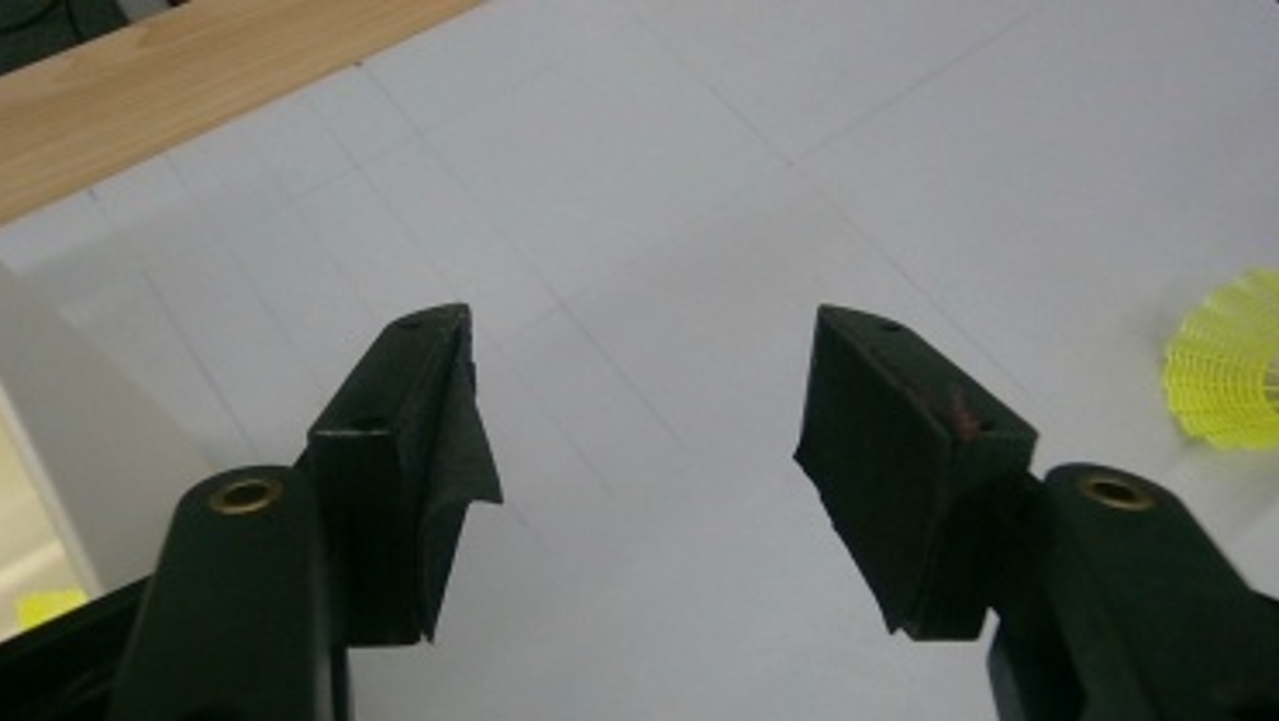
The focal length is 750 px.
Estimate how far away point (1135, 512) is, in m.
0.072
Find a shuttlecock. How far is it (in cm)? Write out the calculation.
Pixel: (1263, 360)
Edges: (1247, 274), (1247, 446)
Span in pixels = 446 − 274 = 172 px
Physical span ≈ 6.2 cm
Depth = focal length × physical span / span in pixels = 750 × 6.2 / 172 = 27.0 cm
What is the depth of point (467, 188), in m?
0.306
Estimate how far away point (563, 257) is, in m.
0.296
